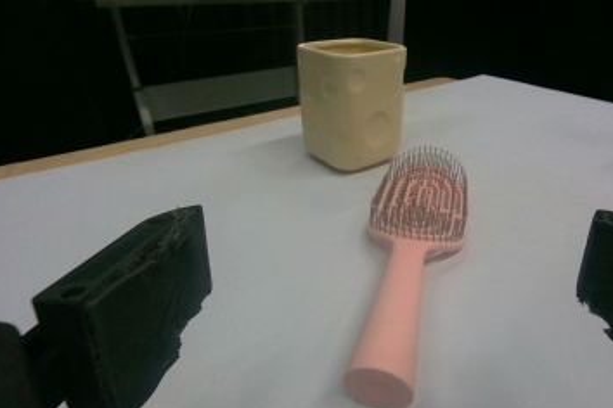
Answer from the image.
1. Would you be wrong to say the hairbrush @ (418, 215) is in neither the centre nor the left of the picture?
No
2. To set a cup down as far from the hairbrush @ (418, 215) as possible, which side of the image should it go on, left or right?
Left
